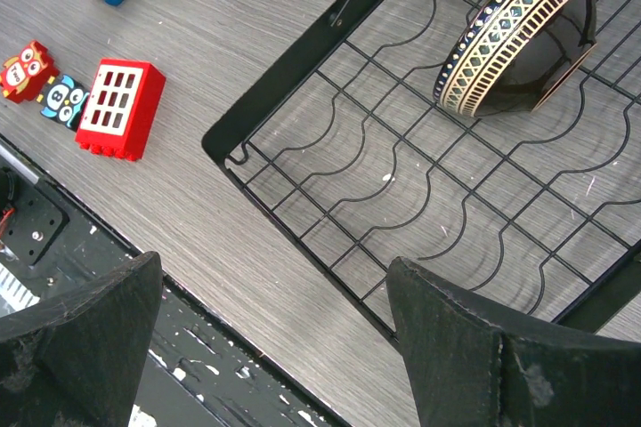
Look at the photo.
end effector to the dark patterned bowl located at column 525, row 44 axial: 14.2 cm.
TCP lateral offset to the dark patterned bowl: 14.9 cm to the right.
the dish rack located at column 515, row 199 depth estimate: 29.9 cm.
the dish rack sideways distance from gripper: 18.7 cm to the right.
